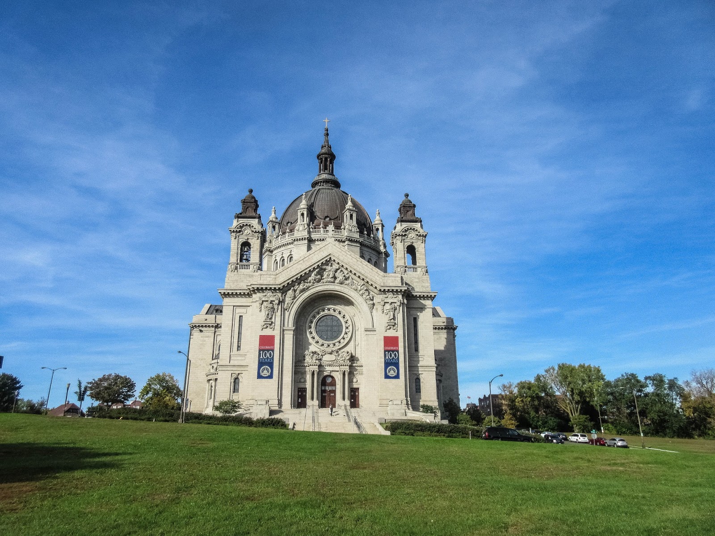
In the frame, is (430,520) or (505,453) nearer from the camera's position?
(430,520)

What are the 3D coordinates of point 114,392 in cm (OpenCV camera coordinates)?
(-3151, 1615, 7025)

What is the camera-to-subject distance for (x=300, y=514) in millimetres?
13977

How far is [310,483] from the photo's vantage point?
17.7 meters

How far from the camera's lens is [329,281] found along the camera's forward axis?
58844 mm

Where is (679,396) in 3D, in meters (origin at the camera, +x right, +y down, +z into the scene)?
(42.51, 16.96, 71.50)

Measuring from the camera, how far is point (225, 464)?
2058cm

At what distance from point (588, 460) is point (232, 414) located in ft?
108

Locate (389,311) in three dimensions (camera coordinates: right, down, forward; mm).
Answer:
(3385, 4569, 57375)

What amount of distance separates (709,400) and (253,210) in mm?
62900

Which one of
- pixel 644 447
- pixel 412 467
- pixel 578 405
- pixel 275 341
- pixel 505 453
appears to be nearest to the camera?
pixel 412 467

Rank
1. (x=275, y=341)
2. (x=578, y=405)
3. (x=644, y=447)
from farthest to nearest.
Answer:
1. (x=578, y=405)
2. (x=275, y=341)
3. (x=644, y=447)

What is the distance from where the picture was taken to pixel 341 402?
55500mm

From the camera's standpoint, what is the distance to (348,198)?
262 feet

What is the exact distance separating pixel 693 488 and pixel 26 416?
37749mm

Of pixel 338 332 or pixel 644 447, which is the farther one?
pixel 338 332

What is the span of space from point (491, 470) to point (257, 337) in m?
37.8

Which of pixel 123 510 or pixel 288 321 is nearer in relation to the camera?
pixel 123 510

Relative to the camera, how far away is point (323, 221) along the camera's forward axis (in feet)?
255

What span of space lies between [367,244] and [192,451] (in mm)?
55408

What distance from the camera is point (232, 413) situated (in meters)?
50.0

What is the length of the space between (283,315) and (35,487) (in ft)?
137

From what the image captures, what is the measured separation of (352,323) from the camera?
5909 centimetres
